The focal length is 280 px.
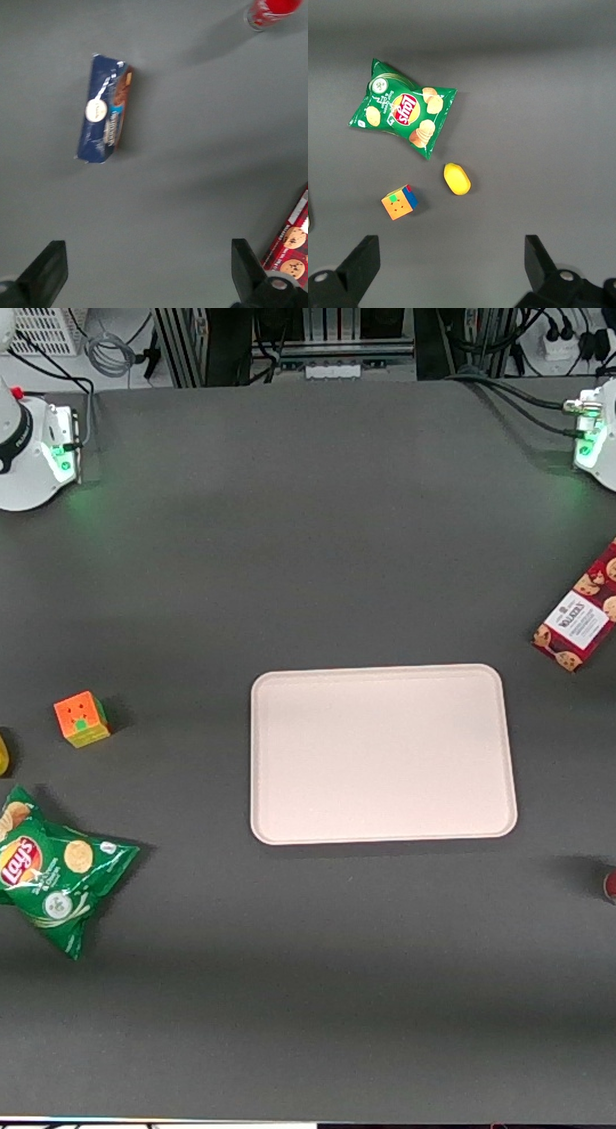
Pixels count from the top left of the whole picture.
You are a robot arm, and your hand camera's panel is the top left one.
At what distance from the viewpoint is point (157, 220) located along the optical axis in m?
0.528

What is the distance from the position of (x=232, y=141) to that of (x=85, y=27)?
1.020ft

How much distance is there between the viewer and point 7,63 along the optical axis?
19.05 inches

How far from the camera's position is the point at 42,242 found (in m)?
0.556

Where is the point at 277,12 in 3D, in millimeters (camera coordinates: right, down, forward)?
(152, -175, 337)

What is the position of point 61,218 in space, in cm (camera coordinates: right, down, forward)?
(-17.4, 12.1, 54.2)

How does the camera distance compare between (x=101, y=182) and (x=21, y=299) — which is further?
(x=101, y=182)

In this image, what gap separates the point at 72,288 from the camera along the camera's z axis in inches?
22.57

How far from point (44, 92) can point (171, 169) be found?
0.259 m

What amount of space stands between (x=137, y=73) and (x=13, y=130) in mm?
242

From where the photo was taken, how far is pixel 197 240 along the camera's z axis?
1.737 ft

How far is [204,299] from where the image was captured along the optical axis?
553 millimetres

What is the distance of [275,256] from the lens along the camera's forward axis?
48.3 cm

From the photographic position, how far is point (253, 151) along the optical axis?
1.590 ft

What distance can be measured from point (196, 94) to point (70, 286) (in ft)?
1.465

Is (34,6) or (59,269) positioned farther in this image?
(34,6)

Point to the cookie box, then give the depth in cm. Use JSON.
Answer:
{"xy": [105, 108], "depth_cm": 41.0}
